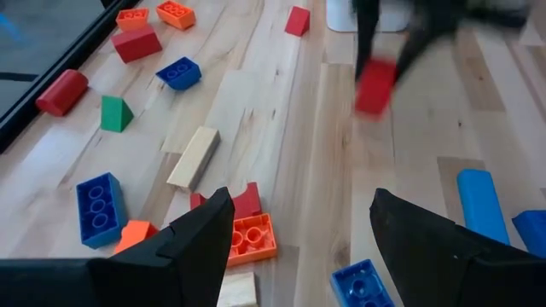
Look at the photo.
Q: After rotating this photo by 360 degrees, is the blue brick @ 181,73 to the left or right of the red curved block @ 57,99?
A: right
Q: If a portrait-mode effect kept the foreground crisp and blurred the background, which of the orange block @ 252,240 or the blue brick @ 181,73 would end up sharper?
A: the orange block
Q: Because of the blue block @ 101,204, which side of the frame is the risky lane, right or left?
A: left
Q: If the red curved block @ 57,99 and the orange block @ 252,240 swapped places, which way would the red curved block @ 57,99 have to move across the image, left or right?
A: right
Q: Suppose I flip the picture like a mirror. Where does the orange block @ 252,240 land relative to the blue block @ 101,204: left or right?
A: left
